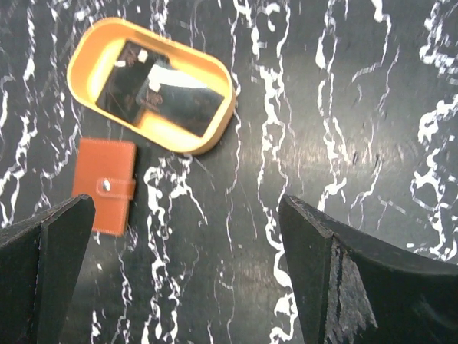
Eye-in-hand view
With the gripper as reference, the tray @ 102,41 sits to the left.
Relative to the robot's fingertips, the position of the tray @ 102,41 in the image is higher.
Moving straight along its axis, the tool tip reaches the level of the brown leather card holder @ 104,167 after 6.3 inches.
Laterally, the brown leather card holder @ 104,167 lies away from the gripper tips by 4.0 inches to the left.
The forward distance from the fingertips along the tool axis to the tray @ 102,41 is 11.2 inches.
